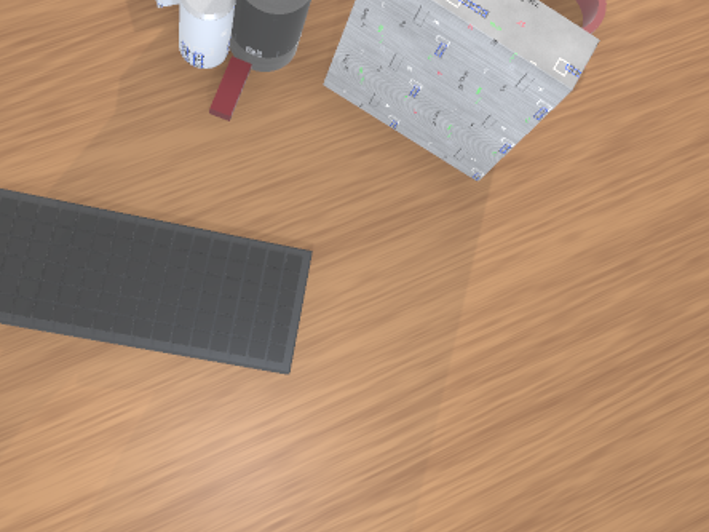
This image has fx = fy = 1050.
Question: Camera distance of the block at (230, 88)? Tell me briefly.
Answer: Somewhere near 1115mm.

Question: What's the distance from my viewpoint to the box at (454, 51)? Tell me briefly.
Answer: About 928mm.

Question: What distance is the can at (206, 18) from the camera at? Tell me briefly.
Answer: 1005mm, roughly.

